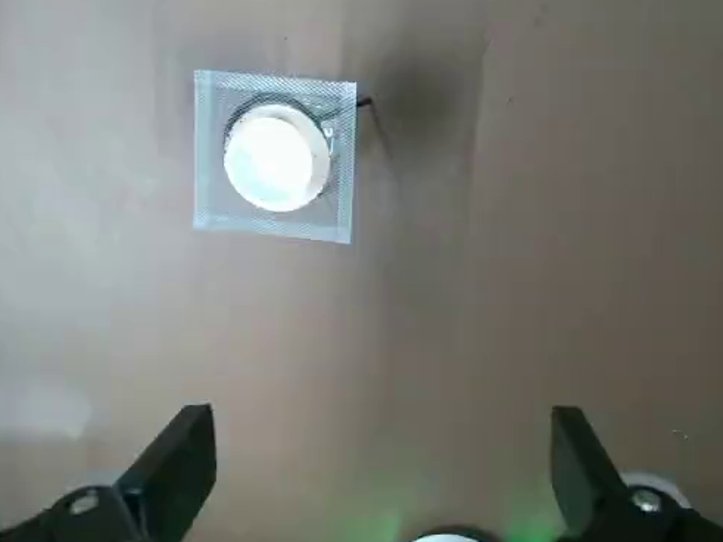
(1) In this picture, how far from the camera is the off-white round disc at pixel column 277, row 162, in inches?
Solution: 16.7 inches
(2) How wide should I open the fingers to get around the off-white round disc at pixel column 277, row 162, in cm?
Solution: 7.7 centimetres
